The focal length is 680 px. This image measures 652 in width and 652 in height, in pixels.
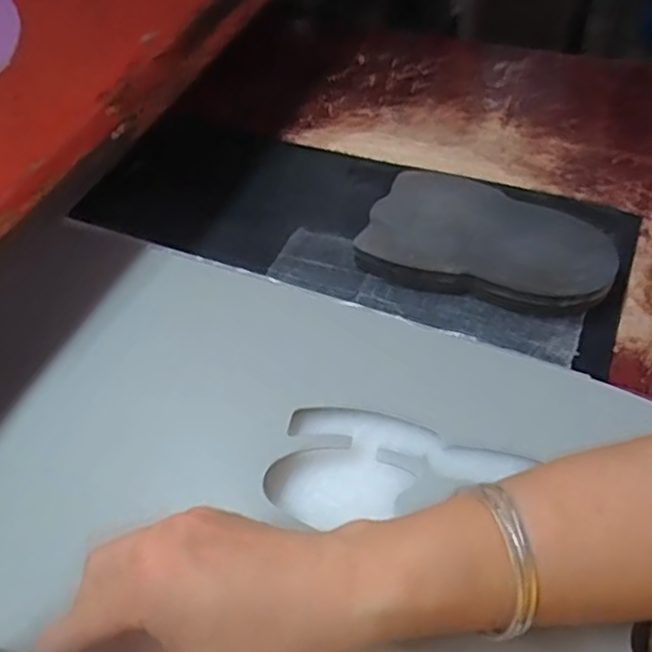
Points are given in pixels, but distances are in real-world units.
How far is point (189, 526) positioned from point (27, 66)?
0.32 meters

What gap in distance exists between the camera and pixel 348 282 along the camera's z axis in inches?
20.95

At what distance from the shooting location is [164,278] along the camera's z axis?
0.50 meters

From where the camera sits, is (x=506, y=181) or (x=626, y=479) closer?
(x=626, y=479)

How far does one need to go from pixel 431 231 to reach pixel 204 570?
0.35 metres

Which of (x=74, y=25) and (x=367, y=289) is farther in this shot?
(x=367, y=289)

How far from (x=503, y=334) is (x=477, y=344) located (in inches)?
2.65

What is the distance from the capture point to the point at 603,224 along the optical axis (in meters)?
0.54

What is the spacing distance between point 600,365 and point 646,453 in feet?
0.67

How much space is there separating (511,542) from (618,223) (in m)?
0.38

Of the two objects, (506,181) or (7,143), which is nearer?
(7,143)

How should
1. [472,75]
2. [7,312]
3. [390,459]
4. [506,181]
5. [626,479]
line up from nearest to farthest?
[626,479] < [390,459] < [7,312] < [506,181] < [472,75]

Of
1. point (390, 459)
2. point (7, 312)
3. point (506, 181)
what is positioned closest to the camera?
point (390, 459)

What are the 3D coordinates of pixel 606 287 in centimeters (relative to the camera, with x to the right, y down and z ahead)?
(19.7, -2.7, 47.6)

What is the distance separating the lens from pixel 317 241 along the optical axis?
0.56m

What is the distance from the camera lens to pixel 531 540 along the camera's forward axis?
0.878 ft

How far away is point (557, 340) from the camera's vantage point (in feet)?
1.59

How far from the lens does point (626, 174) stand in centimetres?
60.4

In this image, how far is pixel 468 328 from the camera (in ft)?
1.63

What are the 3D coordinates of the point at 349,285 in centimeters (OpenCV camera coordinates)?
(1.8, -3.2, 53.0)

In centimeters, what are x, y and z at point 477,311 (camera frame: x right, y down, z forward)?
(11.3, -1.1, 50.3)

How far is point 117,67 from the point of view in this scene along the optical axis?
494 mm

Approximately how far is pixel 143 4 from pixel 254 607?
1.459 ft
